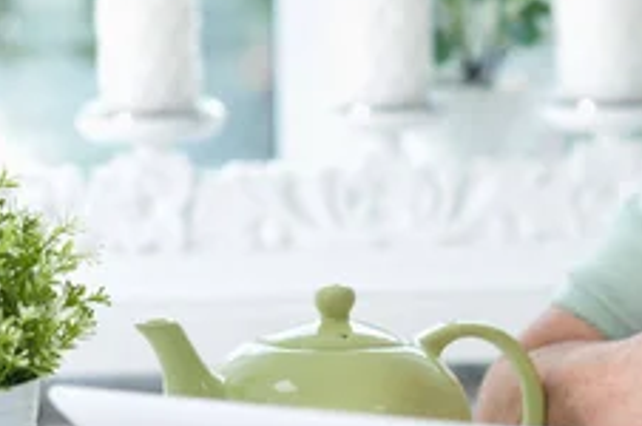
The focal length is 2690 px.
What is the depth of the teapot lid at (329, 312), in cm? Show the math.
Edges: (261, 341), (400, 341)
Real size ≈ 8.9 cm
Apparent size = 400 − 261 = 139 px
Depth = focal length × real size ÷ apparent size = 2690 × 8.9 ÷ 139 = 172.2 cm
